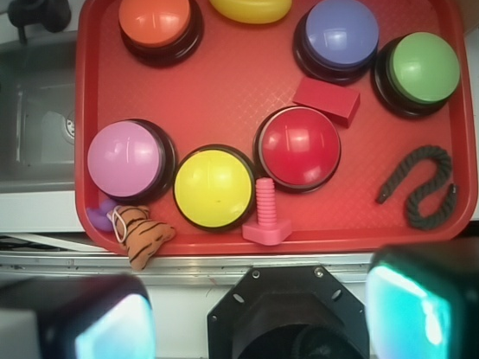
The yellow button is roughly 8 cm across.
From the small glossy yellow banana at (249,3) to the yellow button at (213,186) it is 19 cm.
The distance from the camera to the red tray comes out to 29 cm.
